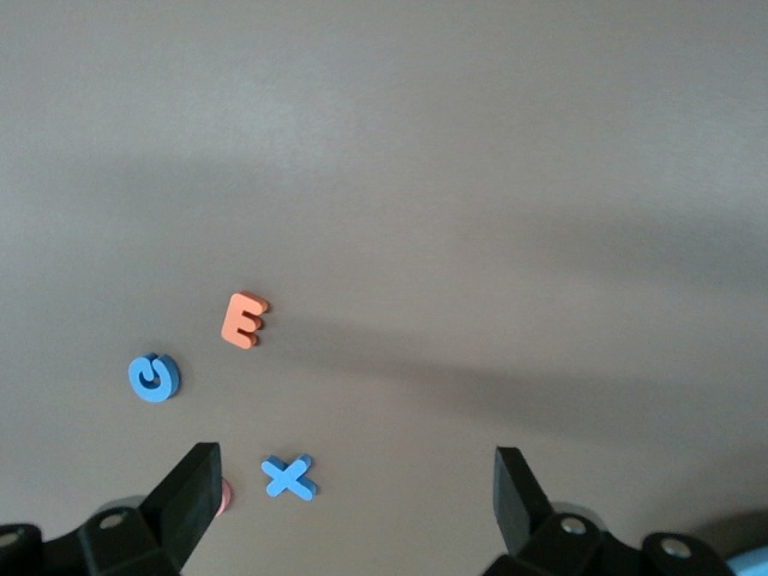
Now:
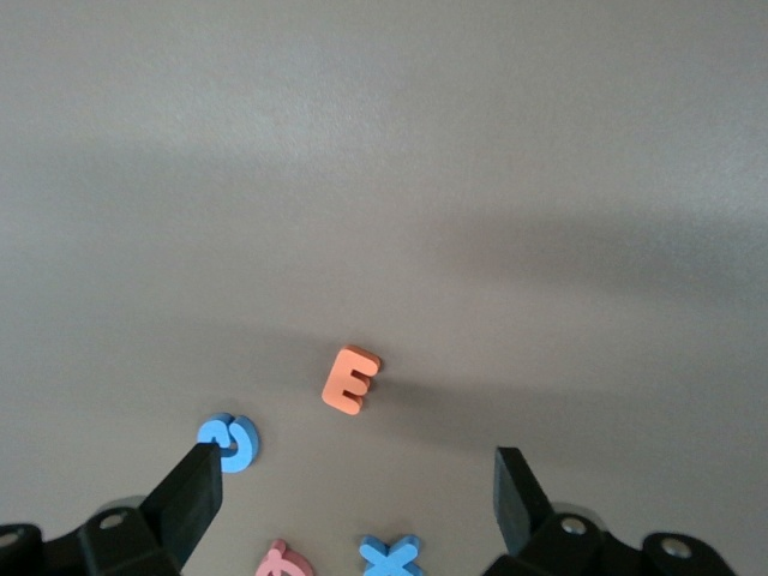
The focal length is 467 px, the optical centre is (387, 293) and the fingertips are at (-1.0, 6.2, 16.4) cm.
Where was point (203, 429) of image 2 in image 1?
[131, 365]
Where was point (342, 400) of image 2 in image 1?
[237, 336]
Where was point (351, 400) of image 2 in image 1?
[244, 336]
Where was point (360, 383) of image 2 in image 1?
[250, 322]
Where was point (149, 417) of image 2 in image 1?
[91, 358]
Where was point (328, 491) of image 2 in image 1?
[234, 416]
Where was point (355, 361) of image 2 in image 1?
[245, 303]
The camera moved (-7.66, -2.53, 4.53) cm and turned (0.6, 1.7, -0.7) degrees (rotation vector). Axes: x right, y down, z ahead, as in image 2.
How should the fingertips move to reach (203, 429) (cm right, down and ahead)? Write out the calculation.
Match in image 1: (131, 365)
Lens distortion: small
Without the rotation = (131, 365) rotated by (-0.6, -1.7, 0.7) degrees = (111, 368)
Disparity in x = 111 - 203 = -92 px
Pixels from centre = 111 - 387 = -276 px
Depth = (focal length · move right - pixels from centre · move ahead) / disparity = (467 · (-7.66) - (-276) · 4.53) / (-92) = (-3577.22 - (-1250.28)) / (-92) = -2326.94 / (-92) = 25.3 cm
Right of the camera = (x - centre x) · depth / focal length = (203 - 387) · 25.3 / 467 = -10.0 cm
Down from the camera = (y - centre y) · depth / focal length = (429 - 293) · 25.3 / 467 = 7.4 cm
From the fingertips = (right, down, depth) - fingertips = (-10.0, 7.4, 25.3) - (-1.0, 6.2, 16.4) = (-9.0, 1.2, 8.9) cm
Is that point where the fingertips would close? no
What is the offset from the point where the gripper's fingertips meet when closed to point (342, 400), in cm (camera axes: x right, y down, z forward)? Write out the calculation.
Match in image 1: (237, 336)
Lens distortion: small
Without the rotation = (237, 336) rotated by (-0.6, -1.7, 0.7) degrees = (221, 339)
Disparity in x = 221 - 342 = -121 px
Pixels from centre = 221 - 387 = -166 px
Depth = (focal length · move right - pixels from centre · move ahead) / disparity = (467 · (-7.66) - (-166) · 4.53) / (-121) = (-3577.22 - (-751.98)) / (-121) = -2825.24 / (-121) = 23.3 cm
Right of the camera = (x - centre x) · depth / focal length = (342 - 387) · 23.3 / 467 = -2.2 cm
Down from the camera = (y - centre y) · depth / focal length = (400 - 293) · 23.3 / 467 = 5.3 cm
From the fingertips = (right, down, depth) - fingertips = (-2.2, 5.3, 23.3) - (-1.0, 6.2, 16.4) = (-1.2, -0.9, 6.9) cm
Is that point where the fingertips would close? no
